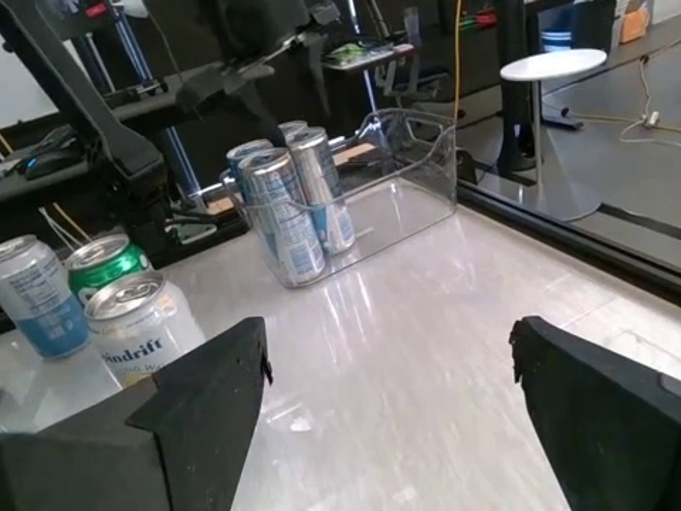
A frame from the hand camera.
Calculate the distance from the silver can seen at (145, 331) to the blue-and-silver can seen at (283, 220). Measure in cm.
19.6

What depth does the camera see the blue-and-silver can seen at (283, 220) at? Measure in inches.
18.0

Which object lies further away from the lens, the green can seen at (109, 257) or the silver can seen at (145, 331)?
green can

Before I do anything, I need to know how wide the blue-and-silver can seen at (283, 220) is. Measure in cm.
5.4

